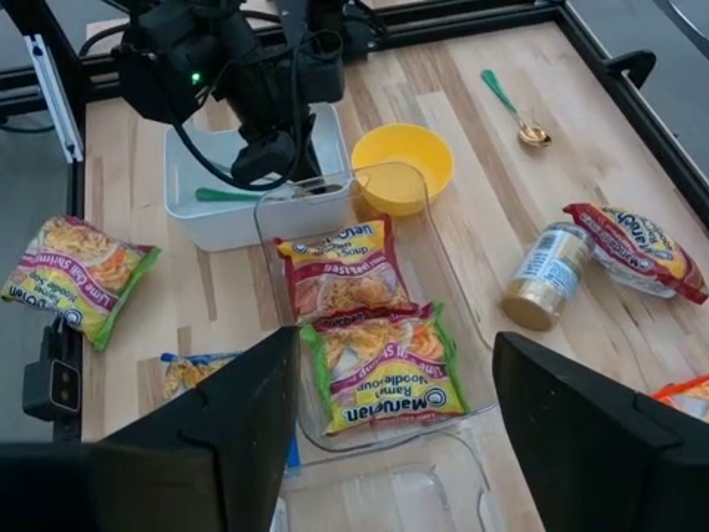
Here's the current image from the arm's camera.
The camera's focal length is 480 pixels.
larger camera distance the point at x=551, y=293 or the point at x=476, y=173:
the point at x=476, y=173
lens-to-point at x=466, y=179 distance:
0.606 m
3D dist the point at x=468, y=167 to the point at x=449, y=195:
0.053 m
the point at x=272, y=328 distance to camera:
0.510 m
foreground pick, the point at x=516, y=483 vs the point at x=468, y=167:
the point at x=516, y=483
